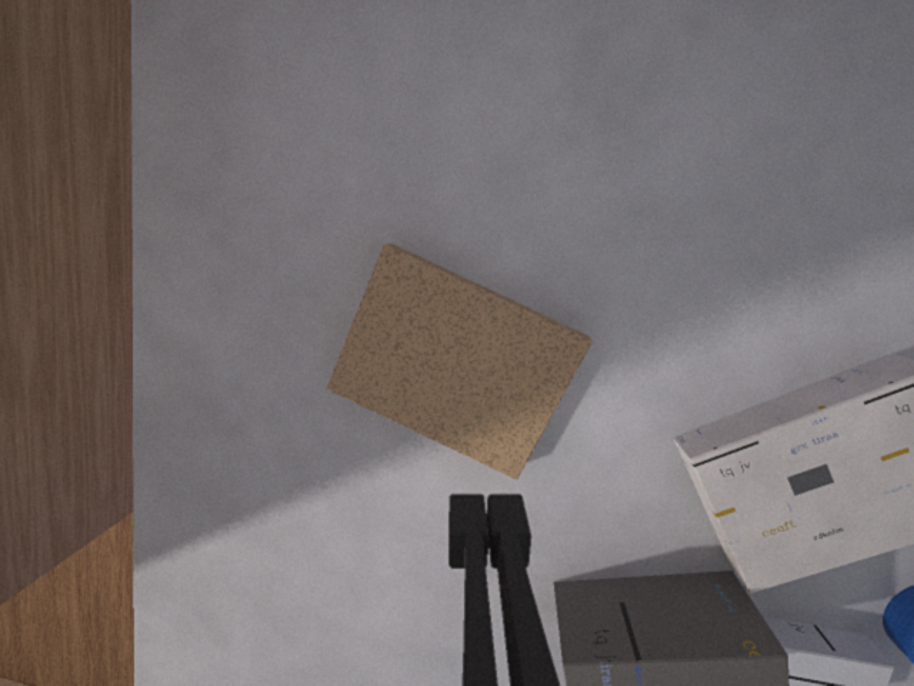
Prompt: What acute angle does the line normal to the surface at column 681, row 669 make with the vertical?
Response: 1°

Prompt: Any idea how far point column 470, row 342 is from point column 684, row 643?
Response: 18.3 centimetres

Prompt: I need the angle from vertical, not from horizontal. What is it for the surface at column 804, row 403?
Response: 0°

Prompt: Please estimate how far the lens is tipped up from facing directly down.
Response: 14°

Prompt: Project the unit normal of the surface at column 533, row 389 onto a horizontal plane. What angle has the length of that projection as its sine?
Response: 0°

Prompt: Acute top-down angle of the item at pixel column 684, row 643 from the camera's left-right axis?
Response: 10°

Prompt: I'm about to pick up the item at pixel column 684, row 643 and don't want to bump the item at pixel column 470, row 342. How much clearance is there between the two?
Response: 7.9 centimetres

